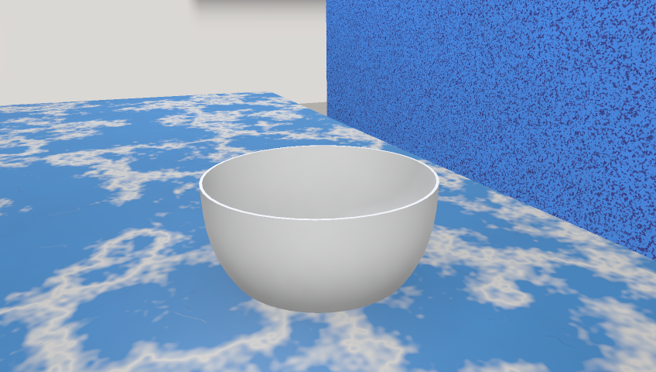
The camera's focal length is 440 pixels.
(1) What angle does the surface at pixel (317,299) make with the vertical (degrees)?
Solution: Around 23°
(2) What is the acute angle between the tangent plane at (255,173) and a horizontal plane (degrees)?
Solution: Around 87°
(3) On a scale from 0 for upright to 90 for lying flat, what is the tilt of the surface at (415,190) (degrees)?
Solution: Around 5°
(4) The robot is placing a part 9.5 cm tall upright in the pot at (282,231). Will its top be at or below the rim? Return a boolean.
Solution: False
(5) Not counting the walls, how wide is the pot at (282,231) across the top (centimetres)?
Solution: Around 12.7 cm
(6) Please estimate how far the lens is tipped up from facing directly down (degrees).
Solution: Around 71°
